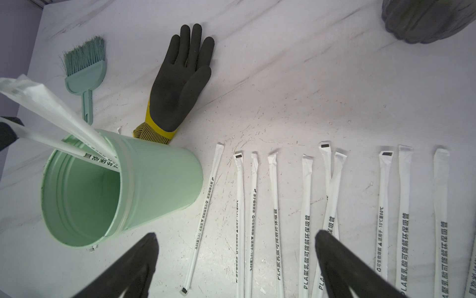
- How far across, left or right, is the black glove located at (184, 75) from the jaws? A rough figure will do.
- Maybe 9 centimetres to the left.
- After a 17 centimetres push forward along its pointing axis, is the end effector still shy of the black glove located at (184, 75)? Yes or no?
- Yes
